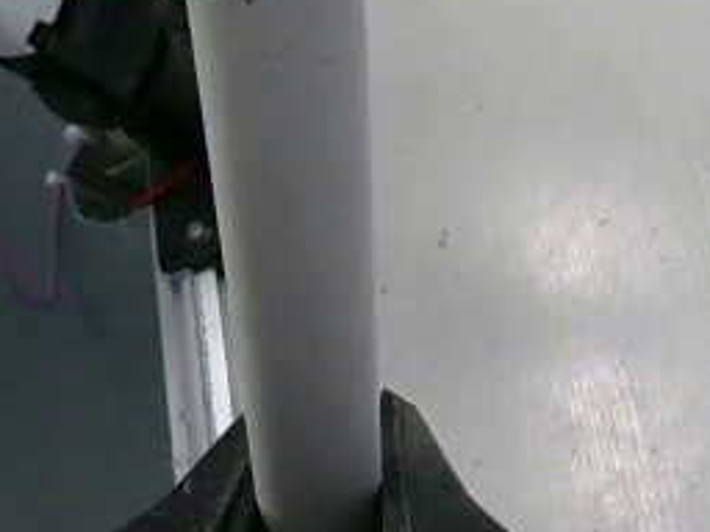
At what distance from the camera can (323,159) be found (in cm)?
8.7

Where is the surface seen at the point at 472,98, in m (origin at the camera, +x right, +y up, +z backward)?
(0.061, 0.087, -0.567)

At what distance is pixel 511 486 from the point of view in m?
0.490

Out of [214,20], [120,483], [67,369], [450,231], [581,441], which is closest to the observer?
[214,20]

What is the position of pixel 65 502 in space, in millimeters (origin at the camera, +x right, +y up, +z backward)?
(-167, -137, -627)

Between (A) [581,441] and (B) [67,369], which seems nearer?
(A) [581,441]

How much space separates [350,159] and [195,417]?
520mm

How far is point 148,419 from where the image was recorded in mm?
613

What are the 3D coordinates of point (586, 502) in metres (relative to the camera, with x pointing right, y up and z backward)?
(0.100, -0.103, -0.469)

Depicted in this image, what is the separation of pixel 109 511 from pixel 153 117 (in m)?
0.220

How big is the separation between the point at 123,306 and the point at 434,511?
569 mm

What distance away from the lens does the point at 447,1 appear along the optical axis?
23.46 inches

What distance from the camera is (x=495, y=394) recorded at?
0.508 metres

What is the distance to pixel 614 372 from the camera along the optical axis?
18.93 inches

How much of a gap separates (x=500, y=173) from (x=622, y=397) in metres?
0.132

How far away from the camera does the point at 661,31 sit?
0.521 meters

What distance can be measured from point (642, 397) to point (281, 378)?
1.298ft

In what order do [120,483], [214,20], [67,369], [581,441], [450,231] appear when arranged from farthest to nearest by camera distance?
1. [67,369]
2. [120,483]
3. [450,231]
4. [581,441]
5. [214,20]

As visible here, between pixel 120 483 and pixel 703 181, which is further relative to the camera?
pixel 120 483

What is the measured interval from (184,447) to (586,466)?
226 mm

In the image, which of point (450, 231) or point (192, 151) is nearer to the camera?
point (450, 231)

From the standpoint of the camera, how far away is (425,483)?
108mm

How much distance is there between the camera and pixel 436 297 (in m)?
0.541
